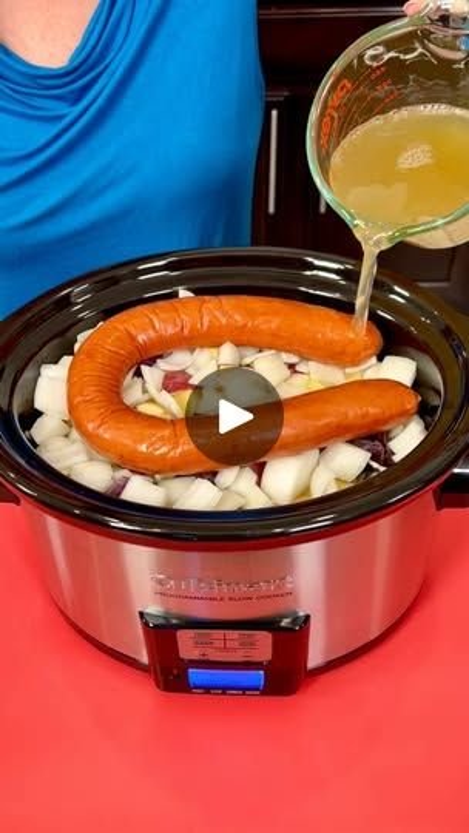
Please work out how wide the sliced onion at (289, 475) is.
3.5cm
how long is the sliced onion at (289, 475) actually, not in the image
5.5cm
Can u tell how long the sausage is
29.4cm
Measure the control panel for me, longest side.
12.8cm
What is the maximum extent of the stainless steel slow cooker base at (241, 580)?
29.6cm
